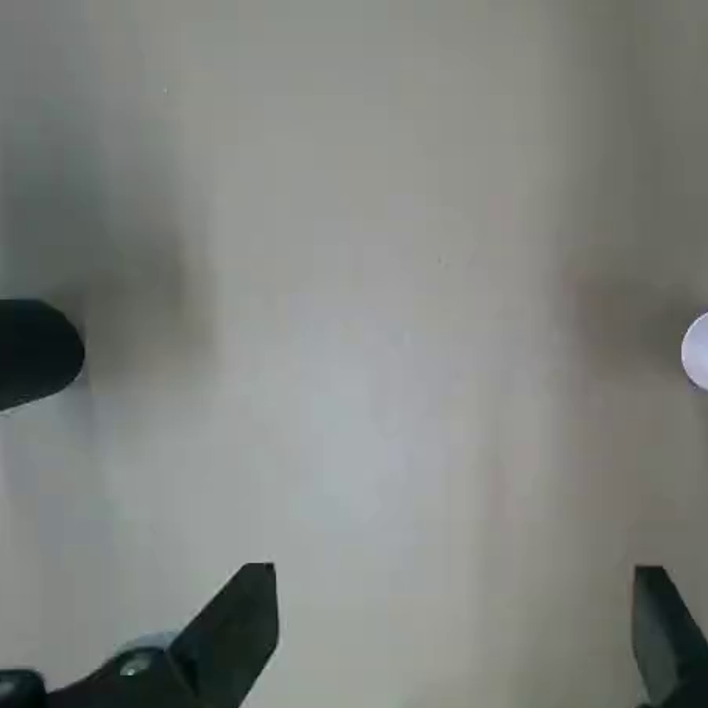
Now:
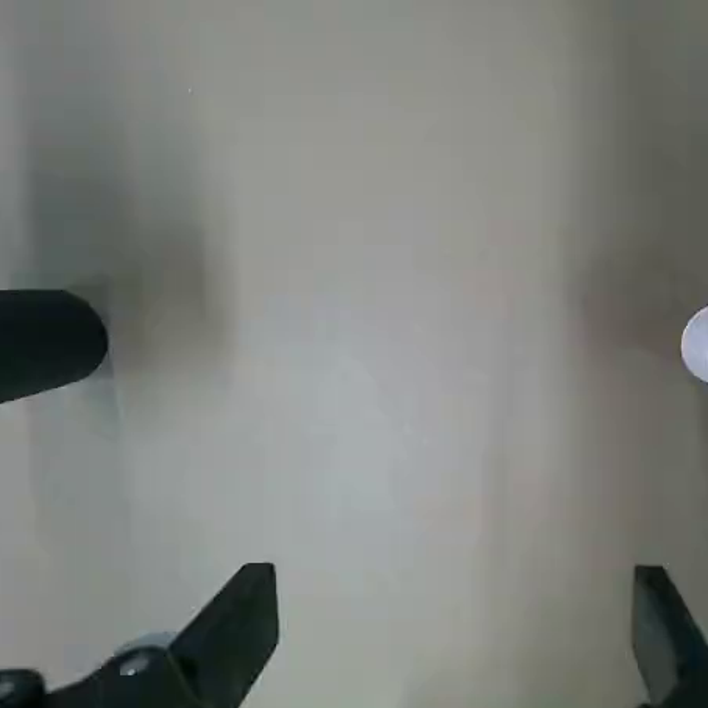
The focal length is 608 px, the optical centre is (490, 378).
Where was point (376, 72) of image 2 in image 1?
[362, 69]
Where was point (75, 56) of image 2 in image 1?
[45, 53]
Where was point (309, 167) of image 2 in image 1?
[292, 168]
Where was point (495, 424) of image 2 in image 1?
[488, 435]
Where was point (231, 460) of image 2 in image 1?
[215, 474]
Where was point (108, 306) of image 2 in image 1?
[84, 315]
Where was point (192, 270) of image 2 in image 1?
[172, 276]
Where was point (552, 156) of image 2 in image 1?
[546, 156]
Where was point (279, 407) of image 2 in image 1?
[264, 418]
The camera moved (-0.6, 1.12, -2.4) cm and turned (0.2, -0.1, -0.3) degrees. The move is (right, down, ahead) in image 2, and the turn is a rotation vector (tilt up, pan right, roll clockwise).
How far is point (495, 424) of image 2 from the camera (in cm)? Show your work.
Match in image 1: (488, 435)
Lens distortion: small
Without the rotation = (488, 435) rotated by (-0.2, 0.1, 0.3) degrees = (489, 437)
Shift in y = 437 − 424 = 13 px
Pixels from centre = 437 − 378 = 59 px
Depth = (focal length × move down − pixels from centre × move ahead) / shift = (608 × 1.12 − 59 × (-2.4)) / 13 = (680.96 − (-141.6)) / 13 = 822.56 / 13 = 63.3 cm
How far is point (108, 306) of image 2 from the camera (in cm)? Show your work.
Match in image 1: (84, 315)
Lens distortion: small
Without the rotation = (84, 315) rotated by (-0.2, 0.1, 0.3) degrees = (86, 315)
Shift in x = 86 − 108 = -22 px
Pixels from centre = 86 − 490 = -404 px
Depth = (focal length × move right − pixels from centre × move ahead) / shift = (608 × (-0.6) − (-404) × (-2.4)) / (-22) = (-364.8 − 969.6) / (-22) = -1334.4 / (-22) = 60.7 cm
